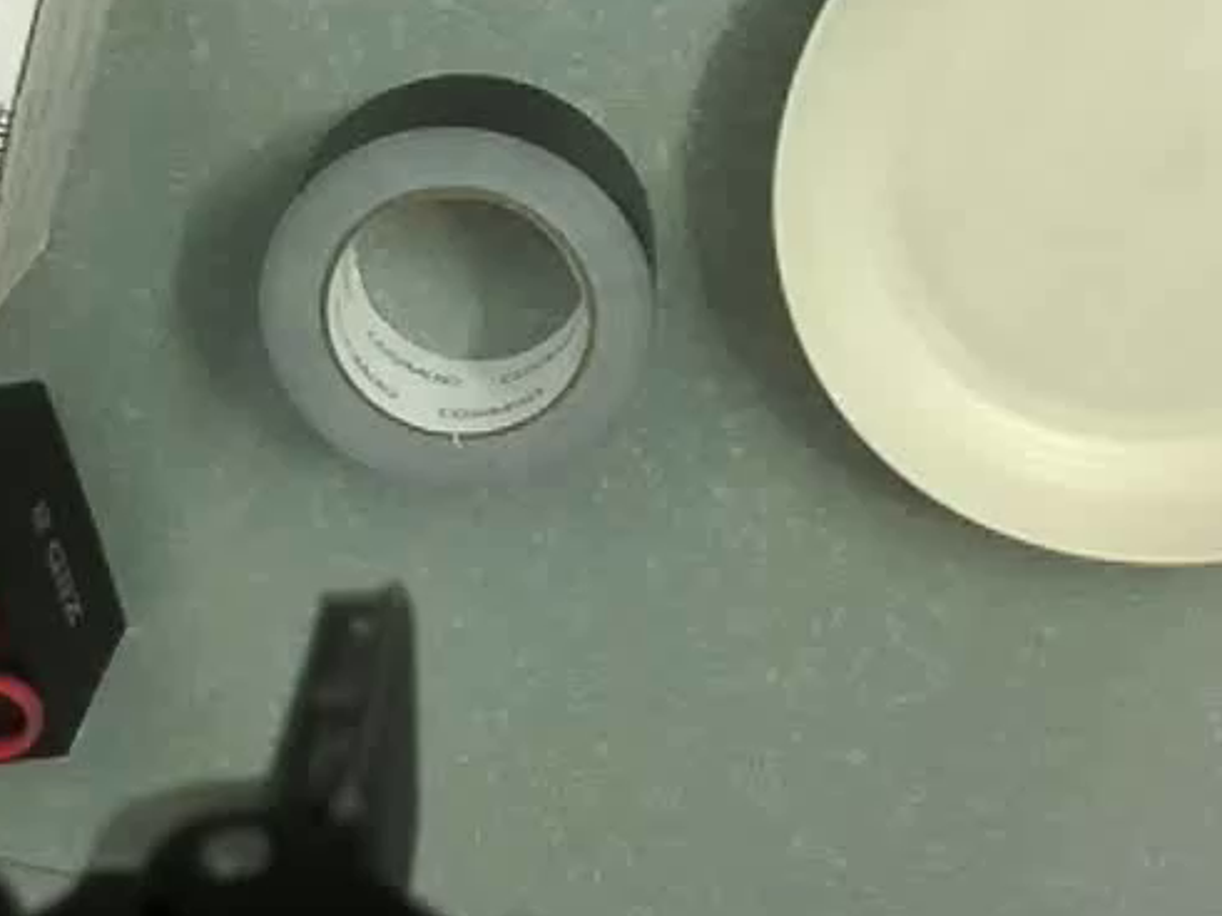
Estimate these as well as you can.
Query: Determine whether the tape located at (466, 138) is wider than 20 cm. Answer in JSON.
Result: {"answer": false}
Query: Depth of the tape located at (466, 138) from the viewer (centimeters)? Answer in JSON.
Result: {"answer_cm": 51.3}
